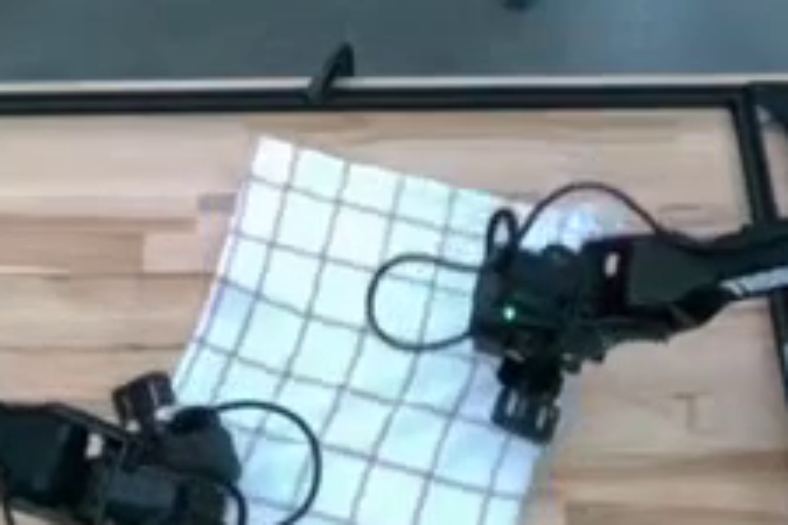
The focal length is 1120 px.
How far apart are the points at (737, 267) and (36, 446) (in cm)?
50.6
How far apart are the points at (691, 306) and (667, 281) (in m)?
0.025
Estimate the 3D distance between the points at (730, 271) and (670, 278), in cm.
4.8
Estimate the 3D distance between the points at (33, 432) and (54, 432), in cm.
1.7
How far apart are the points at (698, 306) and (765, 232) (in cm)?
7.7
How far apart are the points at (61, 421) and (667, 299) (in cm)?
44.7
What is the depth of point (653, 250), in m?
0.835
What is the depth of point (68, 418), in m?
0.813
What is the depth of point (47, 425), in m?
0.800
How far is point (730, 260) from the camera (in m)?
0.779
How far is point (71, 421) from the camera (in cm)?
81.5
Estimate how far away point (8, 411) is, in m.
0.780
